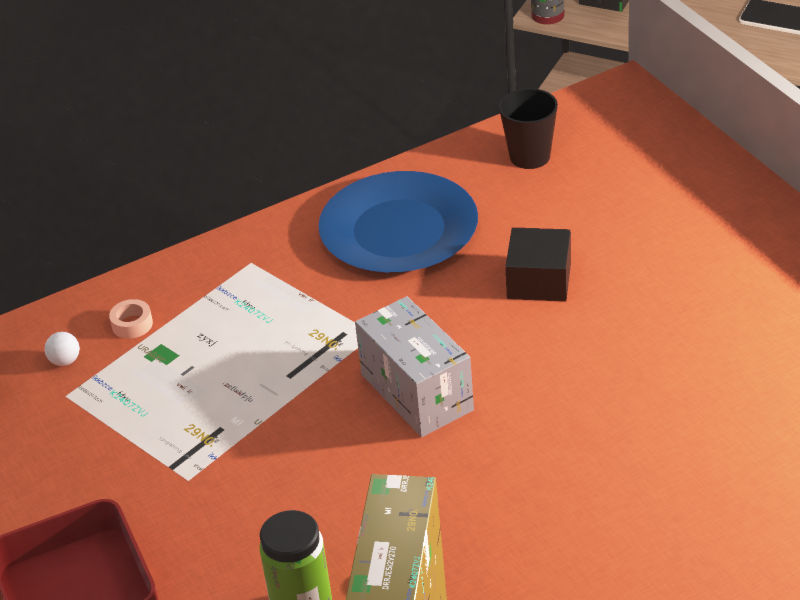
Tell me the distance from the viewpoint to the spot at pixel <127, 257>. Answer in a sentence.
The spot at pixel <127, 257> is at a depth of 11.8 feet.
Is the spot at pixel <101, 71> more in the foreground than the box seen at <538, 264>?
no
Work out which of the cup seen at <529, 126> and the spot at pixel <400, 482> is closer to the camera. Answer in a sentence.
Measured from the camera, the closer of the cup seen at <529, 126> and the spot at pixel <400, 482> is the spot at pixel <400, 482>.
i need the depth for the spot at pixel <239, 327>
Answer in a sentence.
The estimated depth of the spot at pixel <239, 327> from the camera is 7.1 feet.
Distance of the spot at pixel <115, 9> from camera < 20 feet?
yes
